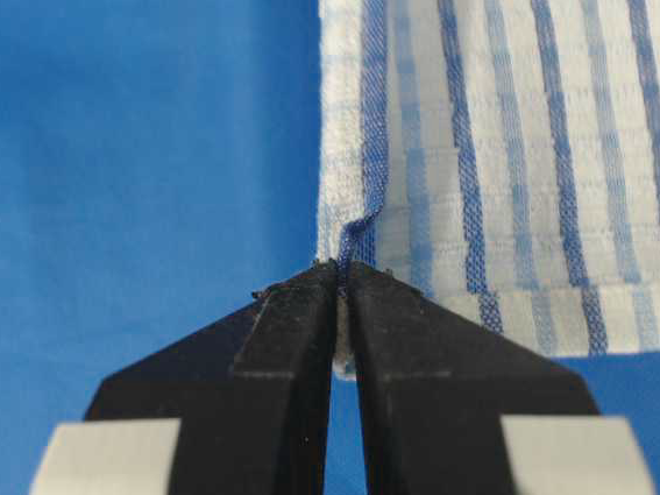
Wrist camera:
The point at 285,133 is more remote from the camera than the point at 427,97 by 4.3 cm.
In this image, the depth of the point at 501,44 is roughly 19.8 cm.
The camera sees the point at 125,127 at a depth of 25.0 cm.
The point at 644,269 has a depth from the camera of 19.0 cm.
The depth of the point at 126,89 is 25.1 cm.
